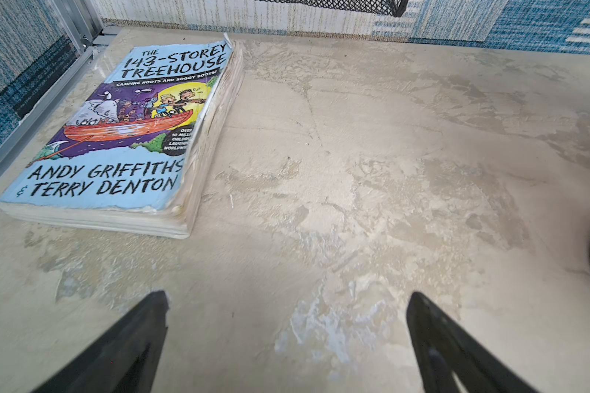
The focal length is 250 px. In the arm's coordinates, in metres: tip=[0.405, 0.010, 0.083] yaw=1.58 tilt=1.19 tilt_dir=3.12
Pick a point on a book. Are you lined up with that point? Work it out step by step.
Book: pixel (118, 173)
Spot straight below the gripper: (280, 337)
Error right in the picture ~ -0.112 m
Error up in the picture ~ 0.082 m
Picture right, in the arm's axes = (cos(yaw), sin(yaw)) = (cos(1.58), sin(1.58)) = (-0.009, 1.000)
Picture up, in the arm's axes = (-sin(yaw), cos(yaw)) = (-1.000, -0.009)
Move = error right * picture right + error up * picture up = -0.112 * (-0.009, 1.000) + 0.082 * (-1.000, -0.009) = (-0.081, -0.113) m
New position = tip + move = (0.405, 0.010) + (-0.081, -0.113) = (0.324, -0.103) m
Distance to move = sqrt((-0.081)**2 + (-0.113)**2) = 0.139 m
Lined up (within 0.02 m)? 0.139 >= 0.02, so no
